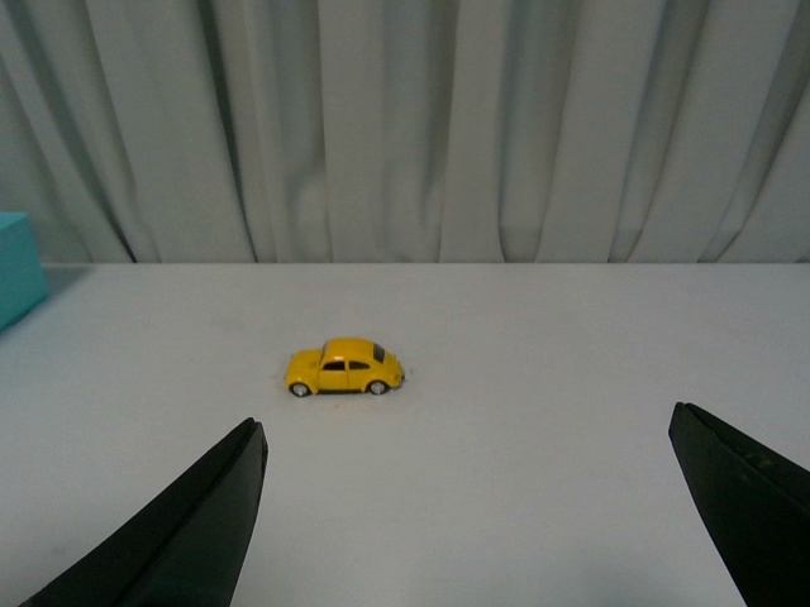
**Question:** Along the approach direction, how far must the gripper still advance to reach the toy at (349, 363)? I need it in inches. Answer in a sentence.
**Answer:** Ignoring sideways offset, the toy at (349, 363) is ahead of the fingertips along the approach axis by 11.6 in.

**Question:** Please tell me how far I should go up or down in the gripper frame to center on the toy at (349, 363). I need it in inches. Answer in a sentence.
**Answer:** The gripper's vertical error to the toy at (349, 363), expressed in its own frame, is 7.9 in down.

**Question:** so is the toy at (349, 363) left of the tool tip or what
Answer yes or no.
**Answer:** Yes

